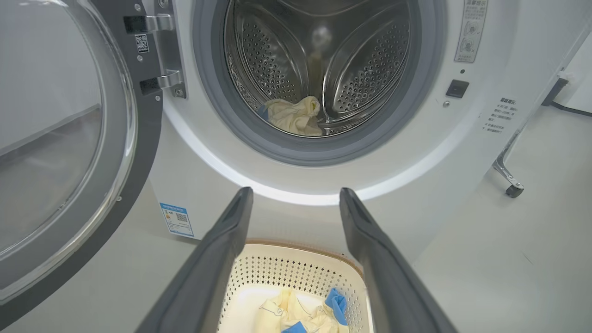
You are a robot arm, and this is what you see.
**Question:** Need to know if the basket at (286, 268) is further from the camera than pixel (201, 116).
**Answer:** yep

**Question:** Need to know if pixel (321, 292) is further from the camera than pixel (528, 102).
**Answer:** yep

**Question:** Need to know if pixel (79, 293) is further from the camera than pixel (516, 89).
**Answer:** yep

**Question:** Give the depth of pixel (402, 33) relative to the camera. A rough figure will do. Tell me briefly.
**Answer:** The estimated depth of pixel (402, 33) from the camera is 29 centimetres.

